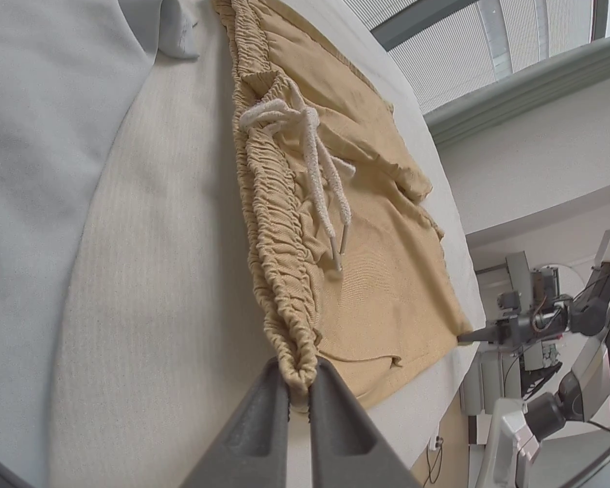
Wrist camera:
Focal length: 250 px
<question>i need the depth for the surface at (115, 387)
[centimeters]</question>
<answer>7.6 cm</answer>
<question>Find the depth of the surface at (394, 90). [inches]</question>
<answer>27.6 in</answer>
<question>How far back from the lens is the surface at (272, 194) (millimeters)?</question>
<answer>114 mm</answer>
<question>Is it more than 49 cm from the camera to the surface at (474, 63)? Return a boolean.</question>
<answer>True</answer>
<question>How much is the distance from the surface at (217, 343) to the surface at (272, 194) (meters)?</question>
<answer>0.077 m</answer>
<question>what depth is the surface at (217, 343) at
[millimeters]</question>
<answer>115 mm</answer>
